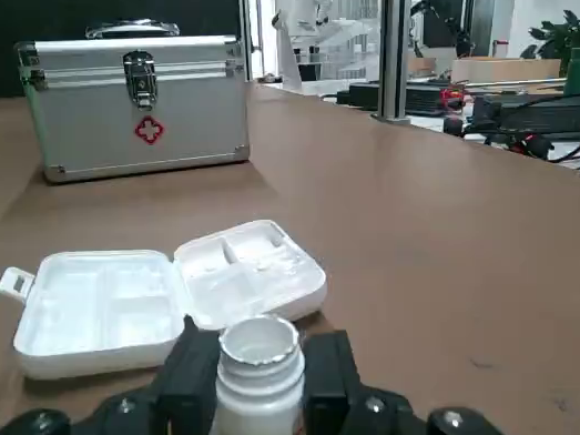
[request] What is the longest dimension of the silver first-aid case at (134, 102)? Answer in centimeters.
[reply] Approximately 24.1 centimeters
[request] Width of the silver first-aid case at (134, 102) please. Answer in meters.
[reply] Approximately 0.154 meters
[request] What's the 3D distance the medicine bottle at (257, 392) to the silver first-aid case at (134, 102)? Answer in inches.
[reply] Approximately 17.9 inches
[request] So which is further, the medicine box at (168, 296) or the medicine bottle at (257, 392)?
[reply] The medicine box
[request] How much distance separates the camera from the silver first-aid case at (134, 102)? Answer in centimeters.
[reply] Approximately 49.7 centimeters
